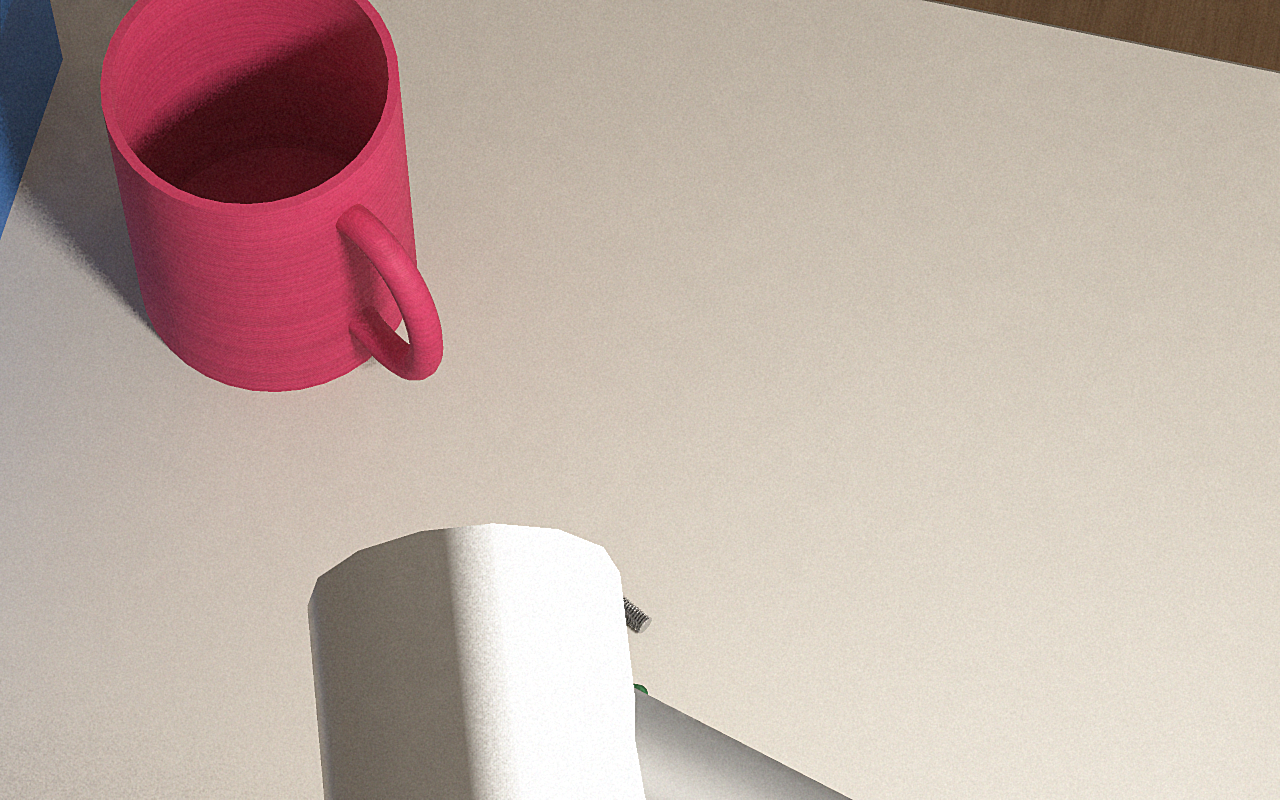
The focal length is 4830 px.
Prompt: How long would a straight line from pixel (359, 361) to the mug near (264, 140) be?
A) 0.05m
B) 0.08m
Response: B) 0.08m

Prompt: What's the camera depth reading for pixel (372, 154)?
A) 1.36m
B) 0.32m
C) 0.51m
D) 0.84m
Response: A) 1.36m

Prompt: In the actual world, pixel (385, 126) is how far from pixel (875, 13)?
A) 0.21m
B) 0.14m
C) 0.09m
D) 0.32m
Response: A) 0.21m

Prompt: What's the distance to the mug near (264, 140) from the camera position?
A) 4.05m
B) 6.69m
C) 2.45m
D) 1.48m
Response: D) 1.48m

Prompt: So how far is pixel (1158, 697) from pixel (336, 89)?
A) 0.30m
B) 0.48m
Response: A) 0.30m

